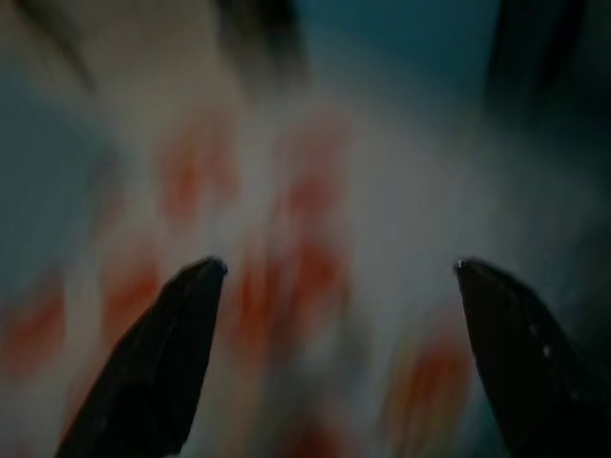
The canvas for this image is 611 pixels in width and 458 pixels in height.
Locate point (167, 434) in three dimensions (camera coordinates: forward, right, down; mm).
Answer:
(76, -28, 40)

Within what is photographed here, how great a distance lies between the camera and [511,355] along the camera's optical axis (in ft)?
0.273

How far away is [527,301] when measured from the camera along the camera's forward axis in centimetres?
8.2

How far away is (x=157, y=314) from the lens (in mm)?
79

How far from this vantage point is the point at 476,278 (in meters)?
0.099

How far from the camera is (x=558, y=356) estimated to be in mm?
71

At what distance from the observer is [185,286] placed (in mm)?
88

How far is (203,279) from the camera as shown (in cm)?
9.6

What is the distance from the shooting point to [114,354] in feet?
0.242

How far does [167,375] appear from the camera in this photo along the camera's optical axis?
2.81 inches
